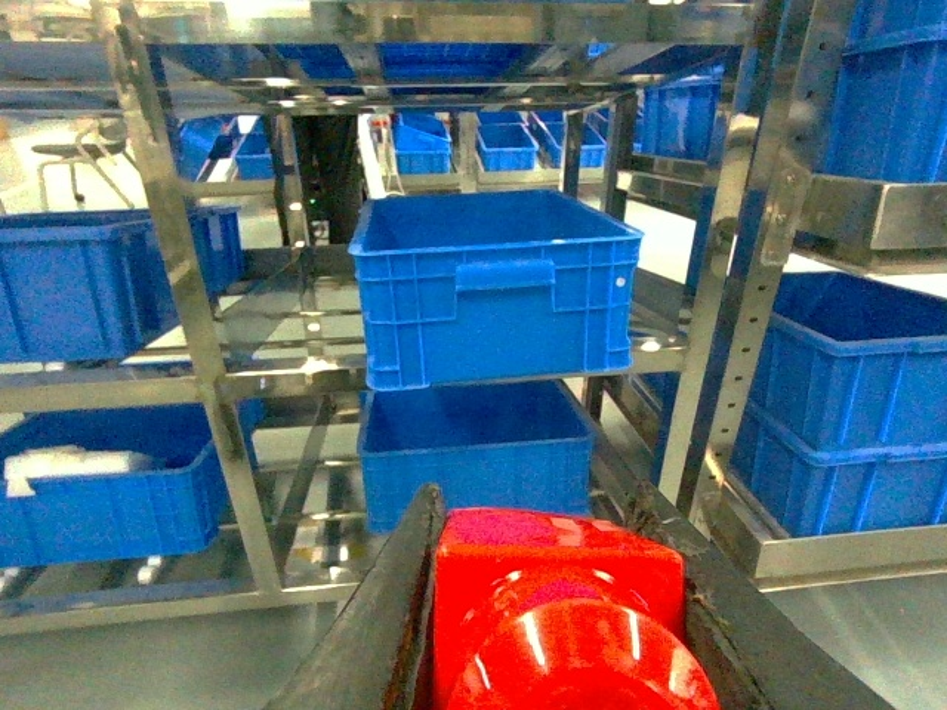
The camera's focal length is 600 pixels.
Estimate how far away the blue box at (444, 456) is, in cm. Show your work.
Real size ≈ 40.0 cm
Edges: (362, 463), (592, 446)
Size in the image = √((592 - 362)² + (463 - 446)²) = 231 px
Depth = focal length · real size / size in the image = 600 · 40.0 / 231 = 103.9 cm
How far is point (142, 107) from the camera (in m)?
0.61
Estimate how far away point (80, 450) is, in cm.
99.7
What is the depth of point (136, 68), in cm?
59.0
